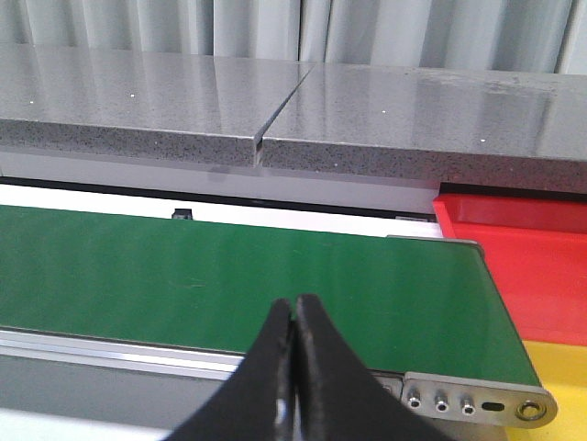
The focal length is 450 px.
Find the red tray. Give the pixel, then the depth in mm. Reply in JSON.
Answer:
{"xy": [523, 266], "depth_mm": 470}

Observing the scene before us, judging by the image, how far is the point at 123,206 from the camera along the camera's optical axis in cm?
57.2

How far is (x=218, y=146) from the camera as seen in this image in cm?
54.5

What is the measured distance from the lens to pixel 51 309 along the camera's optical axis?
288 mm

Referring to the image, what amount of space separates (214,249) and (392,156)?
25.7 cm

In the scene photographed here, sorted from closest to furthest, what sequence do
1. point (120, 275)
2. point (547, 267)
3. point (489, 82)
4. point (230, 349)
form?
point (230, 349)
point (120, 275)
point (547, 267)
point (489, 82)

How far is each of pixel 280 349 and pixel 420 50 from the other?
3.631ft

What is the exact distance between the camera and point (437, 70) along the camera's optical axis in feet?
3.346

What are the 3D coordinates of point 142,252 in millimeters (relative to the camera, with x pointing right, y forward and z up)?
(-119, 348, -32)

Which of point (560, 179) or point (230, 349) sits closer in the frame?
point (230, 349)

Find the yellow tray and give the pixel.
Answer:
(555,427)

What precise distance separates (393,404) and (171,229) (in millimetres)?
335

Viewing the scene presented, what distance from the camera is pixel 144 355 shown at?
0.874ft

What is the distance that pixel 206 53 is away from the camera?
1.160 metres

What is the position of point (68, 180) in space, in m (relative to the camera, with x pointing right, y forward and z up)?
(-0.309, 0.613, 0.041)

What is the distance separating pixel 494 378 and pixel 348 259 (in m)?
0.133

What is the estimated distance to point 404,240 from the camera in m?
0.376

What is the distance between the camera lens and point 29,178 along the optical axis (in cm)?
62.0

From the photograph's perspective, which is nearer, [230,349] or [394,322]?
[230,349]
